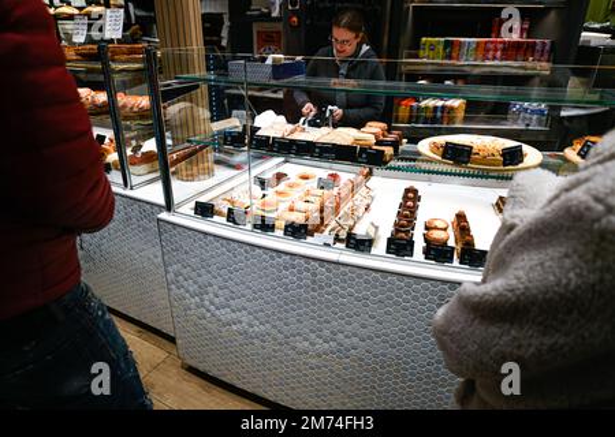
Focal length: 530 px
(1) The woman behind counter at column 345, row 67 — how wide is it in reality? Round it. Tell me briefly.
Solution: It's about 0.4 meters across.
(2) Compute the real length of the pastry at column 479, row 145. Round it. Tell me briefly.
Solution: That's around 0.3 meters.
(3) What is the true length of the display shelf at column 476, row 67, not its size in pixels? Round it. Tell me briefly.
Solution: I'd guess 0.9 meters.
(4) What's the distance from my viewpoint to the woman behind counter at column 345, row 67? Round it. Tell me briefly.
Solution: It's roughly 2.4 meters from the lens.
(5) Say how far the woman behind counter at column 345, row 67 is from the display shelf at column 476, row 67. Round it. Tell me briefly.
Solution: I'd say 1.0 meters.
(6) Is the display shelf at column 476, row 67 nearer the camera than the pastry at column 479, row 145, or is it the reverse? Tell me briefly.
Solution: That would be the pastry.
